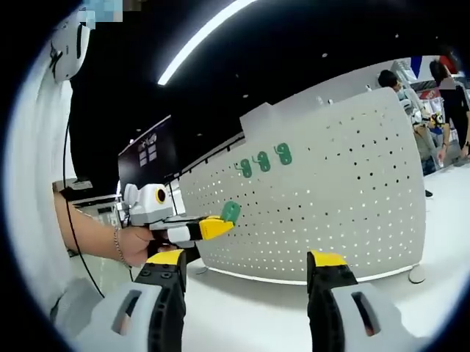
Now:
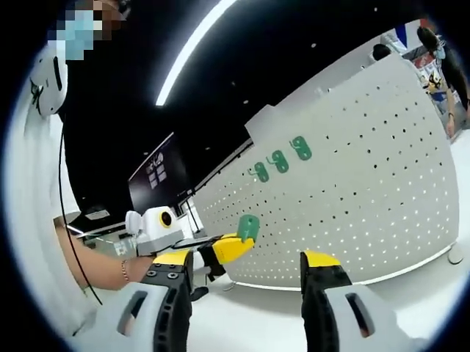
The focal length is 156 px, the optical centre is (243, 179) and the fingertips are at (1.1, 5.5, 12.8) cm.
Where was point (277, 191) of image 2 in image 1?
[257, 186]
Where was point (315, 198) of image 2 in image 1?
[290, 198]
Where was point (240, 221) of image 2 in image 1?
[224, 205]
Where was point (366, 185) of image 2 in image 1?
[337, 196]
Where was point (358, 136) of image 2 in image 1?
[335, 153]
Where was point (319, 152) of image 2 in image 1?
[299, 160]
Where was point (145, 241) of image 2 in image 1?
[140, 213]
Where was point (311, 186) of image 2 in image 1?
[288, 188]
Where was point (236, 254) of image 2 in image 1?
[217, 233]
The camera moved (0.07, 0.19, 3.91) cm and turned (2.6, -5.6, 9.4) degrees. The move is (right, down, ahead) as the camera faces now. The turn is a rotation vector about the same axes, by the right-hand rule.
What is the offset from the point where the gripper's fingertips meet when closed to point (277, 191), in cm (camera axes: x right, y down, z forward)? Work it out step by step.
Same point in image 1: (257, 186)
Lens distortion: small
Without the rotation = (257, 186) rotated by (-2.6, 5.6, -9.4) degrees = (274, 190)
Shift in x = 274 − 277 = -3 px, too small to triangulate
Depth ≈ 31.1 cm
Right of the camera = (x − centre x) × depth / focal length = (277 − 243) × 31.1 / 156 = 6.8 cm
Down from the camera = (y − centre y) × depth / focal length = (191 − 179) × 31.1 / 156 = 2.4 cm
Offset = (right, down, depth) − fingertips = (6.8, 2.4, 31.1) − (1.1, 5.5, 12.8) = (5.7, -3.1, 18.3) cm
Is that point where the fingertips would close? no
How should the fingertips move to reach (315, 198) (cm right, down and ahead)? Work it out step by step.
Same point in image 1: (290, 198)
Lens distortion: small
Without the rotation = (290, 198) rotated by (-2.6, 5.6, -9.4) degrees = (311, 196)
Shift in x = 311 − 315 = -4 px, too small to triangulate
Depth ≈ 25.9 cm
Right of the camera ≈ 12.9 cm
Down from the camera ≈ 3.4 cm
Offset = (right, down, depth) − fingertips = (12.9, 3.4, 25.9) − (1.1, 5.5, 12.8) = (11.8, -2.1, 13.1) cm
Is that point where the fingertips would close? no
